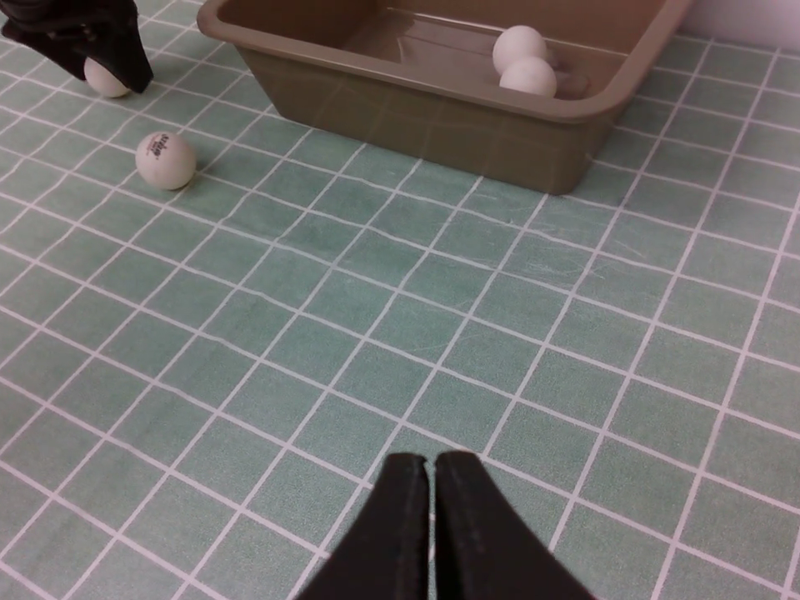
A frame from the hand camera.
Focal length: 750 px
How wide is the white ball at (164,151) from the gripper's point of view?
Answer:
Maybe 4.2 centimetres.
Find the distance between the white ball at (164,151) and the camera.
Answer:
Roughly 54.1 centimetres from the viewpoint.
